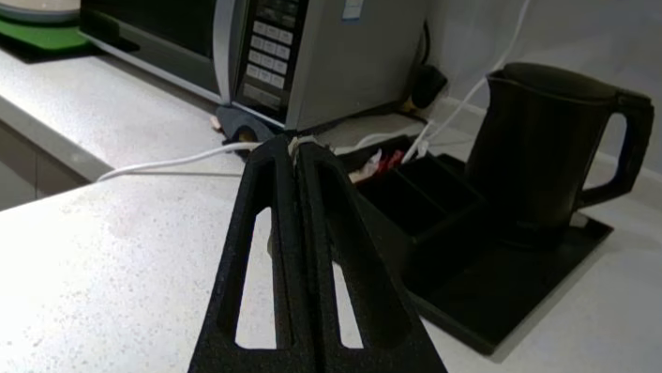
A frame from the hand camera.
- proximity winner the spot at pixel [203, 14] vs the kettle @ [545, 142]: kettle @ [545, 142]
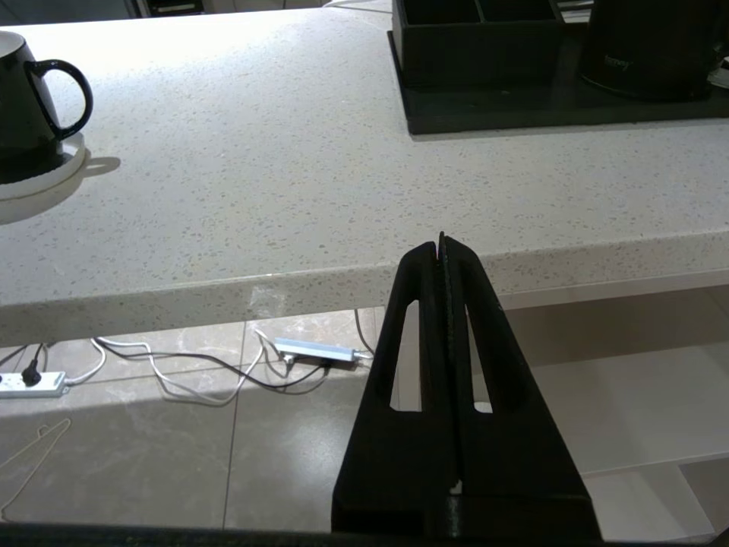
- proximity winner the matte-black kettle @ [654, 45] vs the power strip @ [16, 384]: matte-black kettle
